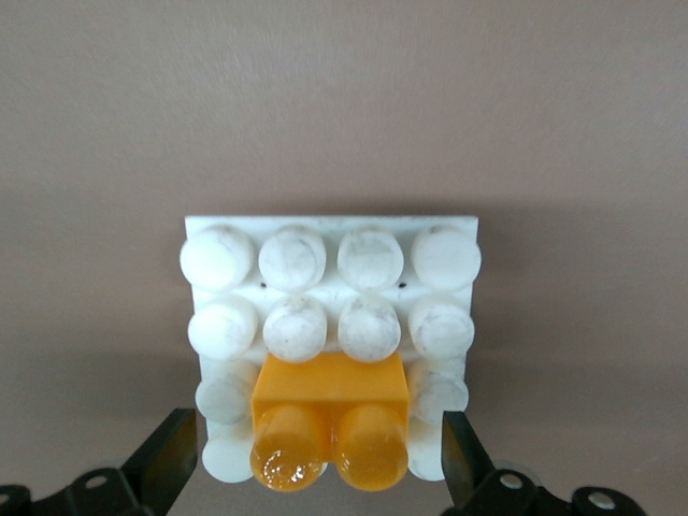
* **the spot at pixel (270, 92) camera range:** 6.9 inches
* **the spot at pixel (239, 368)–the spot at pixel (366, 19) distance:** 6.3 inches
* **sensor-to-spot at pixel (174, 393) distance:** 8.4 inches
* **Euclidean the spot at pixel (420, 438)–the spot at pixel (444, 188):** 4.5 inches
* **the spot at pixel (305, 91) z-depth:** 6.9 inches
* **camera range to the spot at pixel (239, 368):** 7.5 inches
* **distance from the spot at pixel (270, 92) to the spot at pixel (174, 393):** 6.1 inches
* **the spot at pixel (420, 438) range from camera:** 7.5 inches
